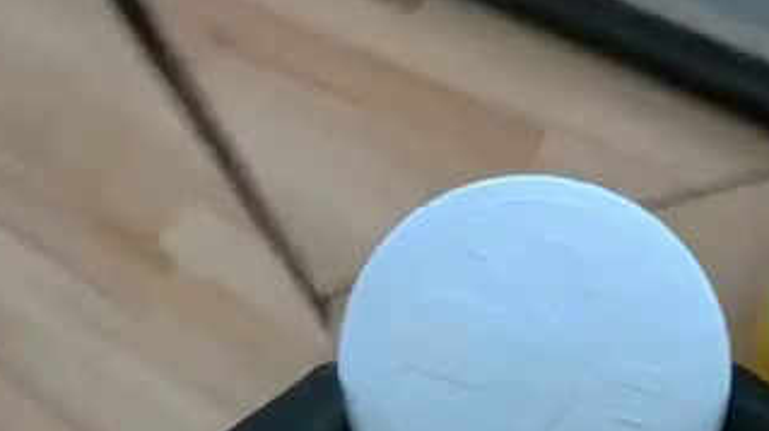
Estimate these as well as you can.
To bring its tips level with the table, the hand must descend fifteen centimetres.
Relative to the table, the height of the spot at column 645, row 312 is sixteen centimetres.
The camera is twenty-six centimetres above the table.
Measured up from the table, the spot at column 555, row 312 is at sixteen centimetres.
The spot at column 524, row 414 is sixteen centimetres above the table.
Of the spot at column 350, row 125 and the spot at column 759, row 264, the spot at column 759, row 264 is higher.
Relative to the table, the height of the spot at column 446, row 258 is sixteen centimetres.
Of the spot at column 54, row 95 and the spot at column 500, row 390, the spot at column 500, row 390 is higher.
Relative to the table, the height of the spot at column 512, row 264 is sixteen centimetres.
